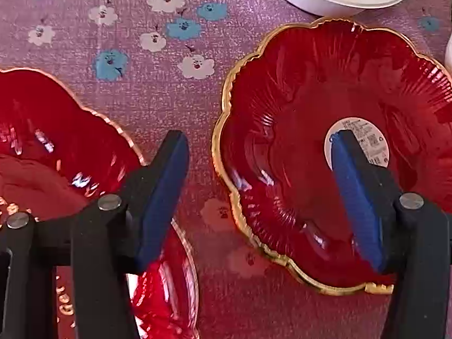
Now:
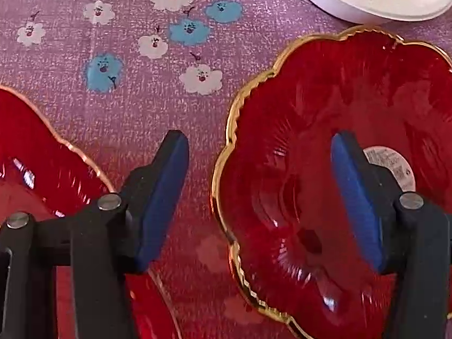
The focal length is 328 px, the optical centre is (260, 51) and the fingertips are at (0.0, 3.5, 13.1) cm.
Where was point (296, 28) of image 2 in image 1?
[275, 23]
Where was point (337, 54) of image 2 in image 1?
[310, 39]
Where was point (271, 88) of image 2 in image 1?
[256, 68]
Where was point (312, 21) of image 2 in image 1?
[288, 16]
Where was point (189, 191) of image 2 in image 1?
[191, 160]
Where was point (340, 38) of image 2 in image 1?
[312, 26]
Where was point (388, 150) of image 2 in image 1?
[362, 121]
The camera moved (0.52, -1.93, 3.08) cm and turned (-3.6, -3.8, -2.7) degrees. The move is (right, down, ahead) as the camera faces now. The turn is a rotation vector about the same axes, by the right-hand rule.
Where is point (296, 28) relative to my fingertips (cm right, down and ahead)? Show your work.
Same point in image 1: (275, 23)
Lens distortion: small
Without the rotation = (275, 23) rotated by (3.6, 3.8, 2.7) degrees = (299, 3)
Shift in y = 3 − 28 = -25 px
Pixels from centre = 3 − 51 = -48 px
Depth = (focal length × move down − pixels from centre × move ahead) ÷ shift = (328 × (-1.93) − (-48) × 3.08) ÷ (-25) = (-633.04 − (-147.84)) ÷ (-25) = -485.2 ÷ (-25) = 19.4 cm
Right of the camera = (x − centre x) × depth ÷ focal length = (296 − 260) × 19.4 ÷ 328 = 2.1 cm
Down from the camera = (y − centre y) × depth ÷ focal length = (28 − 51) × 19.4 ÷ 328 = -1.4 cm
From the fingertips = (right, down, depth) − fingertips = (2.1, -1.4, 19.4) − (0.0, 3.5, 13.1) = (2.1, -4.9, 6.3) cm
Would closing now pinch that exact spot? no
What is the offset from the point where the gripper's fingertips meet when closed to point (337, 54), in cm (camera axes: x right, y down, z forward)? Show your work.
Same point in image 1: (310, 39)
Lens distortion: small
Without the rotation = (310, 39) rotated by (3.6, 3.8, 2.7) degrees = (334, 21)
Shift in y = 21 − 54 = -33 px
Pixels from centre = 21 − 51 = -30 px
Depth = (focal length × move down − pixels from centre × move ahead) ÷ shift = (328 × (-1.93) − (-30) × 3.08) ÷ (-33) = (-633.04 − (-92.4)) ÷ (-33) = -540.64 ÷ (-33) = 16.4 cm
Right of the camera = (x − centre x) × depth ÷ focal length = (337 − 260) × 16.4 ÷ 328 = 3.8 cm
Down from the camera = (y − centre y) × depth ÷ focal length = (54 − 51) × 16.4 ÷ 328 = 0.1 cm
From the fingertips = (right, down, depth) − fingertips = (3.8, 0.1, 16.4) − (0.0, 3.5, 13.1) = (3.8, -3.4, 3.3) cm
Would closing now pinch that exact spot? no
